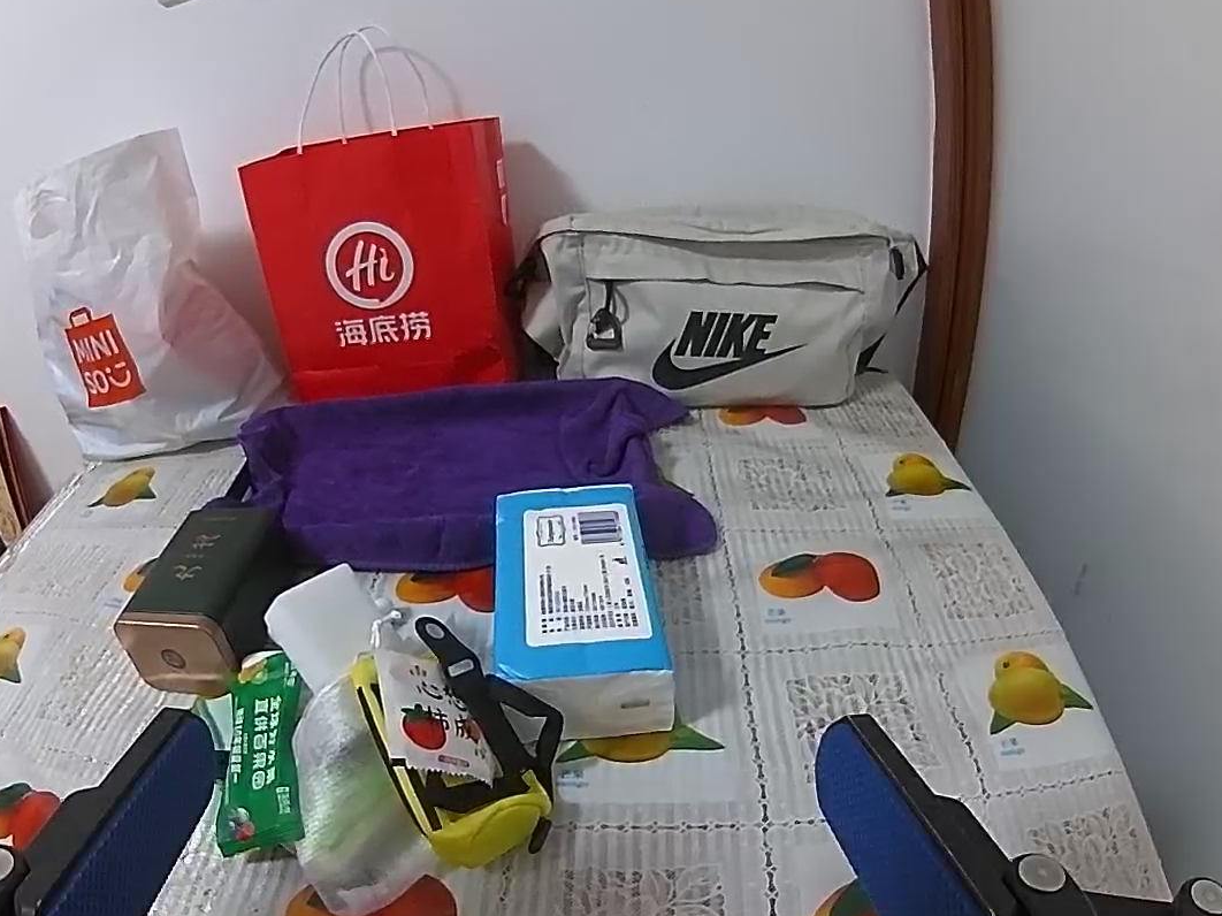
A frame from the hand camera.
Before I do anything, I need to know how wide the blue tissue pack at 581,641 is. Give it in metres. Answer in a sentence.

A grasp on the blue tissue pack at 581,641 requires a jaw opening of about 0.087 metres.

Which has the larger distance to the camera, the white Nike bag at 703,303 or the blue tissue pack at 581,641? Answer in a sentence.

Between the white Nike bag at 703,303 and the blue tissue pack at 581,641, the greater distance from the camera belongs to the white Nike bag.

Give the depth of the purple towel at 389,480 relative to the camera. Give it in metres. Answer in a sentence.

From the viewpoint of this photo, the purple towel at 389,480 is 0.593 metres away.

